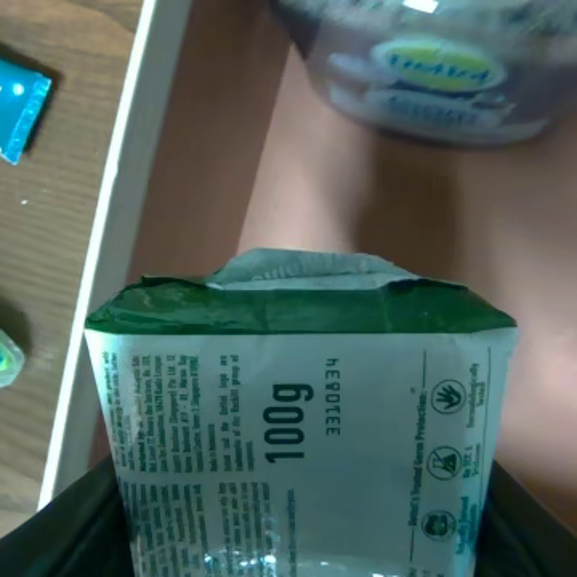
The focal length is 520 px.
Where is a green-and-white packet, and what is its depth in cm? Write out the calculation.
Pixel: (300, 371)
Opposite edges: (104, 413), (499, 413)
Span in the image = 499 - 104 = 395 px
True span ≈ 5.1 cm
Distance = focal length * true span / span in the image = 520 * 5.1 / 395 = 6.7 cm
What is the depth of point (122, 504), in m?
0.07
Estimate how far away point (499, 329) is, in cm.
6.4
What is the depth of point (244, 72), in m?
0.14
